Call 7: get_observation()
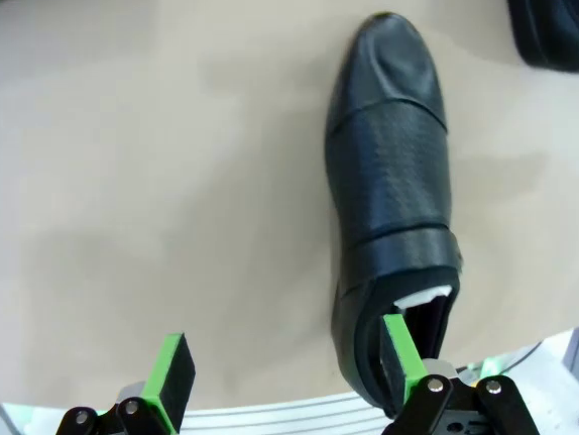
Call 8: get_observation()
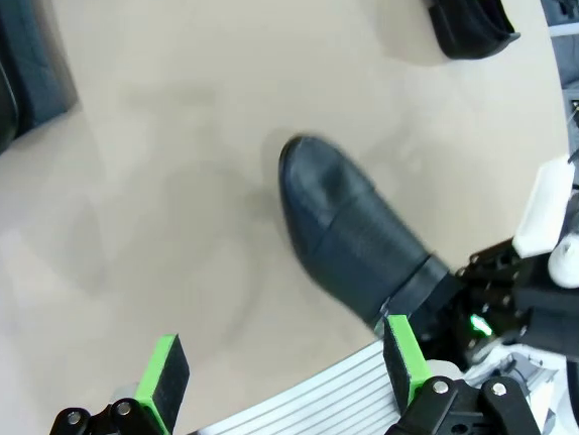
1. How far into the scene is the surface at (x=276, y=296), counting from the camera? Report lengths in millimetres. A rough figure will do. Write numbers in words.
three hundred ninety-two millimetres
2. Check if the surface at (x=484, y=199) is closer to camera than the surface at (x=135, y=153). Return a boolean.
false
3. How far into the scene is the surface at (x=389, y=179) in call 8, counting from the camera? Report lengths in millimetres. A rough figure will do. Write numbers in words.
four hundred thirteen millimetres
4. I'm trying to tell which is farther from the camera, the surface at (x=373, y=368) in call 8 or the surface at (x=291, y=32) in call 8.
the surface at (x=373, y=368) in call 8
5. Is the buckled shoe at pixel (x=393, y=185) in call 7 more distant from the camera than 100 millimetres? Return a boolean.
true
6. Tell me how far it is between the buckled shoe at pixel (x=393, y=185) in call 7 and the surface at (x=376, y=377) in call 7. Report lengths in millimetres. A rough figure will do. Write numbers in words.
one hundred twenty-five millimetres
